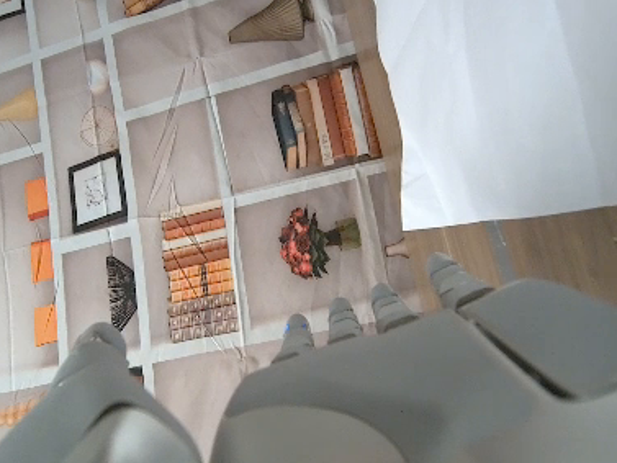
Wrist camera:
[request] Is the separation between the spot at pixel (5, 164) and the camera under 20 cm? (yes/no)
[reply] no
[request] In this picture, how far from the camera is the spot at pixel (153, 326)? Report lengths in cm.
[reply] Its depth is about 52.3 cm.
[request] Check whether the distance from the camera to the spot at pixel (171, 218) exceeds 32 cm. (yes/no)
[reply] yes
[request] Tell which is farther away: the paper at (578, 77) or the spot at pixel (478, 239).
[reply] The spot at pixel (478, 239), I'd say.
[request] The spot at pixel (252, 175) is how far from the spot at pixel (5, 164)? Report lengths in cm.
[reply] ~44.0 cm
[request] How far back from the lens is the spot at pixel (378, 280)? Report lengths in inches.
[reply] Somewhere near 20.1 in.
